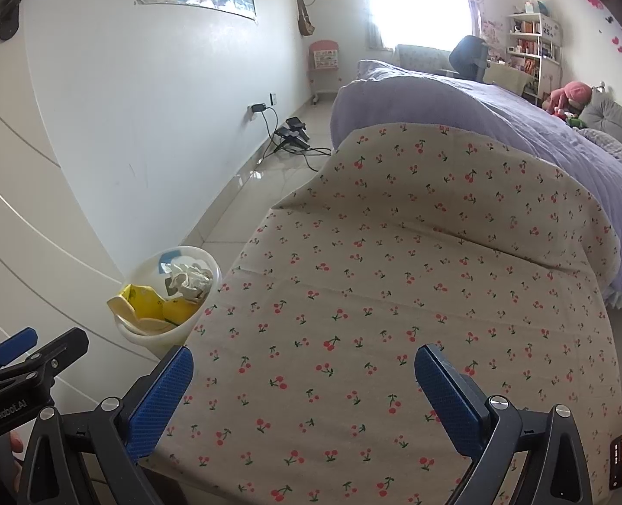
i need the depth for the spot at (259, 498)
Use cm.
Maybe 14.8 cm.

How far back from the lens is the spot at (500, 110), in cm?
Approximately 43.7 cm.

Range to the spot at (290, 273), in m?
That's 0.335 m.

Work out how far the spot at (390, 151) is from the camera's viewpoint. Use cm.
32.6 cm, roughly.

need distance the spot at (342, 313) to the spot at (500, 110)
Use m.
~0.592 m

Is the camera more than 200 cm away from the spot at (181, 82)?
No.

